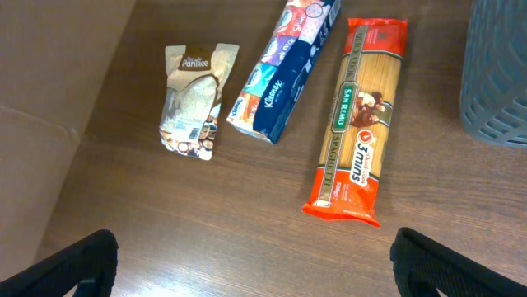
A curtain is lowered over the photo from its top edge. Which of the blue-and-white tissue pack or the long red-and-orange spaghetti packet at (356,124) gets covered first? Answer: the blue-and-white tissue pack
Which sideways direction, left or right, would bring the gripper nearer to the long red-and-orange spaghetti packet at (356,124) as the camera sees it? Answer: right
